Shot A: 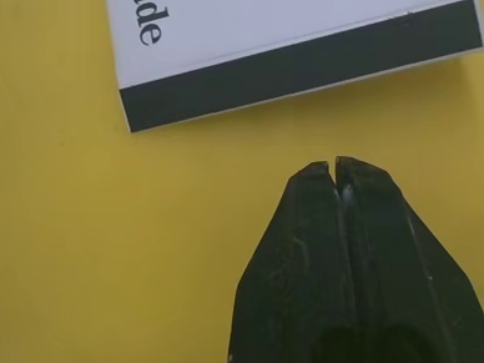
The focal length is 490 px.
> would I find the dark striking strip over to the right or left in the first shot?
right
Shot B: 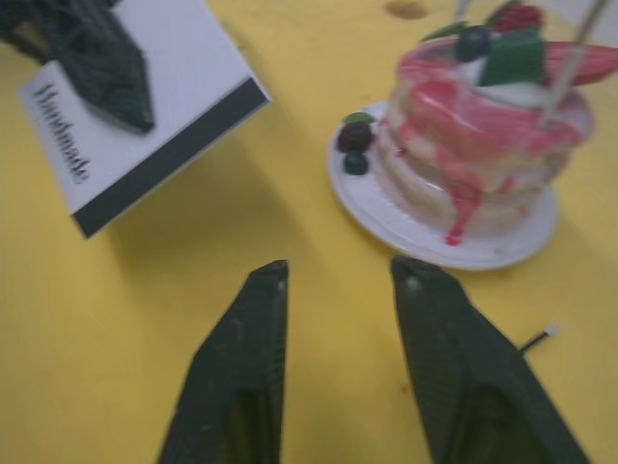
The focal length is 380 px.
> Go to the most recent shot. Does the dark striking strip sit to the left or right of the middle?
left
